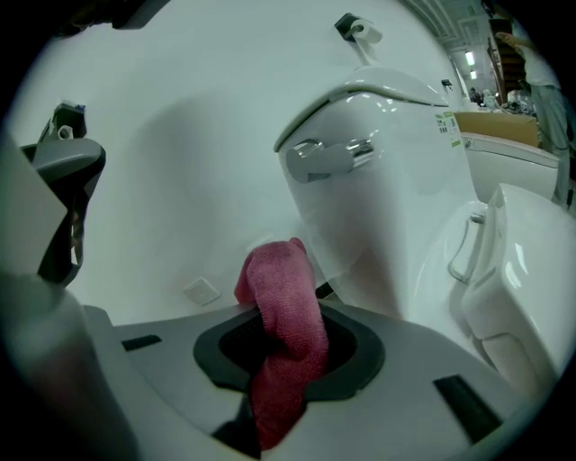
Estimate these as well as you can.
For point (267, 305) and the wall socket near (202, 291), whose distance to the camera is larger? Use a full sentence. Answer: When point (267, 305) and the wall socket near (202, 291) are compared by camera distance, the farther is the wall socket near (202, 291).
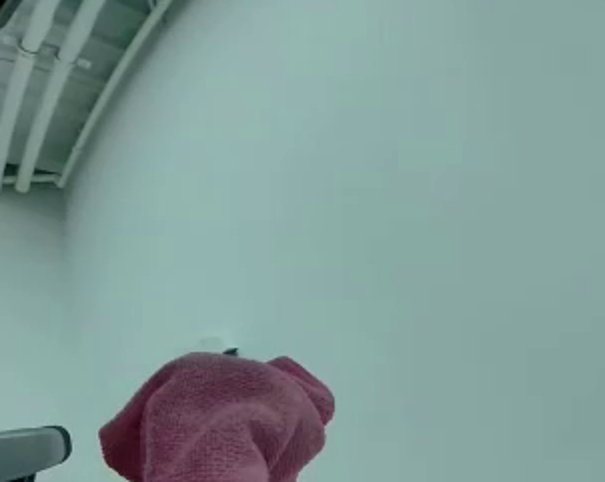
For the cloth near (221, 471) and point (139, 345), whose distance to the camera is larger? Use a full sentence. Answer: When the cloth near (221, 471) and point (139, 345) are compared by camera distance, the farther is point (139, 345).
